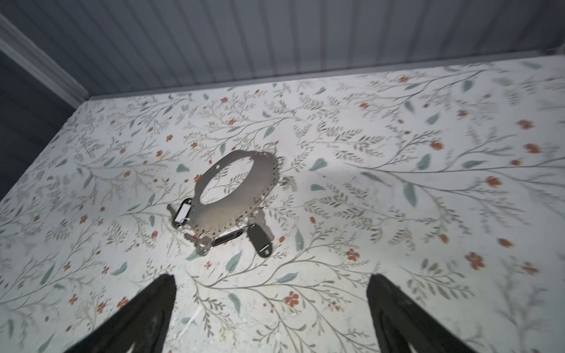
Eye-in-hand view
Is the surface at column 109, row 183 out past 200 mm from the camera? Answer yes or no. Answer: yes
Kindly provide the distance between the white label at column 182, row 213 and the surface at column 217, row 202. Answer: around 61 mm
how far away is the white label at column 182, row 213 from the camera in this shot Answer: around 332 mm
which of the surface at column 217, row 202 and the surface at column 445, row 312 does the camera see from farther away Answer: the surface at column 217, row 202
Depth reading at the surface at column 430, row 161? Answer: around 286 mm
